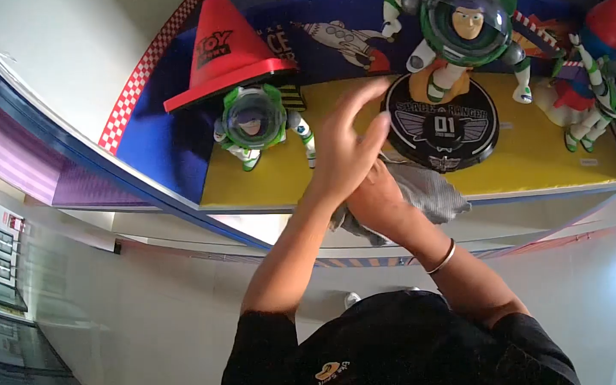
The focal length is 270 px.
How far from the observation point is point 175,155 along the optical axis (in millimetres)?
429

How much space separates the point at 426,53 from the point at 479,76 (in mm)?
210

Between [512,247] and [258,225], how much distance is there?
1011 millimetres

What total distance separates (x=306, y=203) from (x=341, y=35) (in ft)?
0.940

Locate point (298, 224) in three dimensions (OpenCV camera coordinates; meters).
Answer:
(-0.011, 0.037, 0.304)

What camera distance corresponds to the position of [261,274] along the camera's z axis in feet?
1.121

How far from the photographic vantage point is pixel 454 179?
13.69 inches

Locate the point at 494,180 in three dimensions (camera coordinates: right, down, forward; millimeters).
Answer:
(279, -15, 328)

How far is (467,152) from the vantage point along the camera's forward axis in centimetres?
34.4

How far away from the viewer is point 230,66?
260mm

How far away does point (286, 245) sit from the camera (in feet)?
1.043

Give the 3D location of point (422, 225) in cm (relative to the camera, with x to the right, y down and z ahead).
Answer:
(14.6, 4.4, 31.7)

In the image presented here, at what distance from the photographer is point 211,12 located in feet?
0.887

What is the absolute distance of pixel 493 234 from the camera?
734 mm

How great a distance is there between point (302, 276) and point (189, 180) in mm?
281

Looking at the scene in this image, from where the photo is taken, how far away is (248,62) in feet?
0.840
